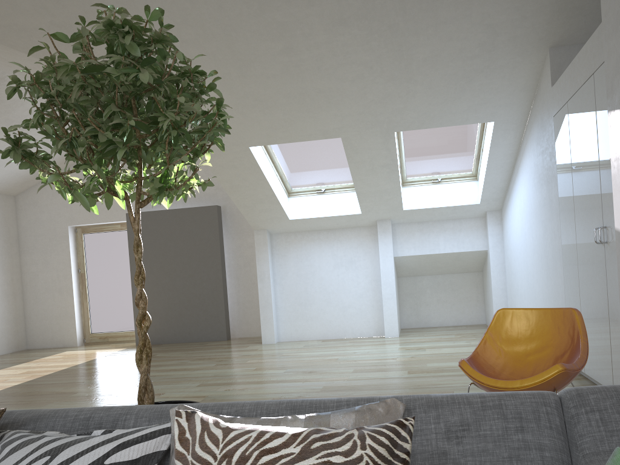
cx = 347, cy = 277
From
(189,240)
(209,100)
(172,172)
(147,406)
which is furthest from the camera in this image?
(189,240)

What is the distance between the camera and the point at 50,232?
959 centimetres

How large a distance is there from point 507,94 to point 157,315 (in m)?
6.53

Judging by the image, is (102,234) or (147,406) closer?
(147,406)

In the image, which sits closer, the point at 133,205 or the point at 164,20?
the point at 164,20

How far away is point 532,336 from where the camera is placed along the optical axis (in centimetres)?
334

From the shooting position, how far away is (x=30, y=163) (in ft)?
6.00

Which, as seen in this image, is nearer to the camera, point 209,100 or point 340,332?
point 209,100

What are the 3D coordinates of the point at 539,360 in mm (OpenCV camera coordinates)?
(1160, 503, 3237)

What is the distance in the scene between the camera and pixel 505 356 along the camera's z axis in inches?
131

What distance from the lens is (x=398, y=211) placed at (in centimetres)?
757

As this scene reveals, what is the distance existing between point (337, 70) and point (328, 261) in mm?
3584

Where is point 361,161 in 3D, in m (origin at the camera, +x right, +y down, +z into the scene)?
(0.17, -1.37, 6.35)

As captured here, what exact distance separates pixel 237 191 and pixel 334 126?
73.2 inches

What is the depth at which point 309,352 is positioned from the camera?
22.7 feet

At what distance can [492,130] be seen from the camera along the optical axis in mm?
5838

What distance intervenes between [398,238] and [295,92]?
327 centimetres

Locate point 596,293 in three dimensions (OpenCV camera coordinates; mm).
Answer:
(1805, 118, 3898)

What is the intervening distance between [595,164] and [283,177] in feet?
14.7

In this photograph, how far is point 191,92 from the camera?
2.07 m

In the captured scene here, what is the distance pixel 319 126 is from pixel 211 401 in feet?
9.89

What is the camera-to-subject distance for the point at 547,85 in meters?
4.84

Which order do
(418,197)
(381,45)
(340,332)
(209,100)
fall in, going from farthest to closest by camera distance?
1. (340,332)
2. (418,197)
3. (381,45)
4. (209,100)
